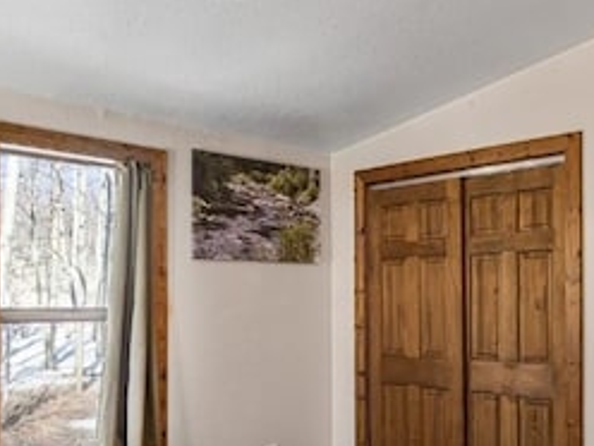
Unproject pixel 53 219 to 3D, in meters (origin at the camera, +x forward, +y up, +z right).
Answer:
(3.79, 0.00, -1.12)

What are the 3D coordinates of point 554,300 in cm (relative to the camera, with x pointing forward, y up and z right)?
(347, -39, 129)

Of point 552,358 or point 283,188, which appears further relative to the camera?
point 283,188

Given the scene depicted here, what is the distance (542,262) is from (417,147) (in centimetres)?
103

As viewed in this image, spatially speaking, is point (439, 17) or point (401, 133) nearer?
point (439, 17)

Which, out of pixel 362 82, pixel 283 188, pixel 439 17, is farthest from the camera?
pixel 283 188

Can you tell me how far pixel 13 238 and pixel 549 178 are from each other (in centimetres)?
256

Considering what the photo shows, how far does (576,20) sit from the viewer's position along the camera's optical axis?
10.3 ft

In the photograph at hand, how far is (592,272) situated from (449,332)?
0.98 m

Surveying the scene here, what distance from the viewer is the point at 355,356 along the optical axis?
4.50m

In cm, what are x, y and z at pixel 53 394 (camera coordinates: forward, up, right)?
(375, -84, -113)

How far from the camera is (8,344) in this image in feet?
11.9

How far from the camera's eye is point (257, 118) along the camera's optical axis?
4.09 metres

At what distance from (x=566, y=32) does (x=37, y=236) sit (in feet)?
8.65

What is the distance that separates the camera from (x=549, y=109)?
3.51m

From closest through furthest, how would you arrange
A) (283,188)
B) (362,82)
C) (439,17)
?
(439,17)
(362,82)
(283,188)

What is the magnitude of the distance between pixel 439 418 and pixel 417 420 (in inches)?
6.7

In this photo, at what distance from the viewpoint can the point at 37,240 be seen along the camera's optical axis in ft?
12.2

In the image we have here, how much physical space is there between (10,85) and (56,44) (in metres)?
0.49

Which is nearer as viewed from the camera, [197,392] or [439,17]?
[439,17]

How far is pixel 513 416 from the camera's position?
3.66m

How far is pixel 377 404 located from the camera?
4.41 m

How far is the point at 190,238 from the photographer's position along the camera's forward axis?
13.4 ft
